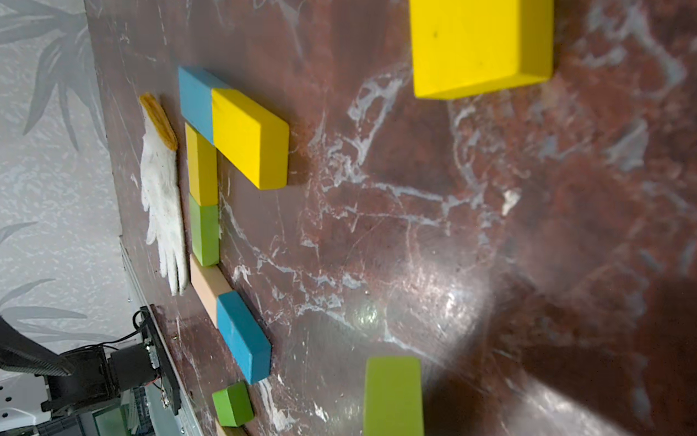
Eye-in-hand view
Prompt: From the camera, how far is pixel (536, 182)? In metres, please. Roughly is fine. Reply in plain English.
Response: Measured from the camera, pixel (536, 182) is 0.09 m away.

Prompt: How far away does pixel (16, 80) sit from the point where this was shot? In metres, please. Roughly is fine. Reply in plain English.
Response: Pixel (16, 80) has a depth from the camera of 0.68 m.

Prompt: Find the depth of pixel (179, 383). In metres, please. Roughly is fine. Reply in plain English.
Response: The range from the camera to pixel (179, 383) is 0.58 m.

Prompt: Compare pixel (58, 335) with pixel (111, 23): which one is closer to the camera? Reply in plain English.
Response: In the depth comparison of pixel (58, 335) and pixel (111, 23), the closer one is pixel (111, 23).

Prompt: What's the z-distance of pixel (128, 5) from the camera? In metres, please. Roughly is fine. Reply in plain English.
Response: Seen from the camera, pixel (128, 5) lies at a depth of 0.41 m.

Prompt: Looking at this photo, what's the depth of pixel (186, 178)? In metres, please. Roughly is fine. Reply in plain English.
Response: The scene depth at pixel (186, 178) is 0.35 m.

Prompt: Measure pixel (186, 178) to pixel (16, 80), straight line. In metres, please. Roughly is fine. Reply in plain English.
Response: Pixel (186, 178) and pixel (16, 80) sit about 0.54 m from each other.

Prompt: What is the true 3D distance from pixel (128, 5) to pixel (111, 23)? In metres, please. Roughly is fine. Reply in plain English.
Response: The vector from pixel (128, 5) to pixel (111, 23) has a length of 0.11 m.

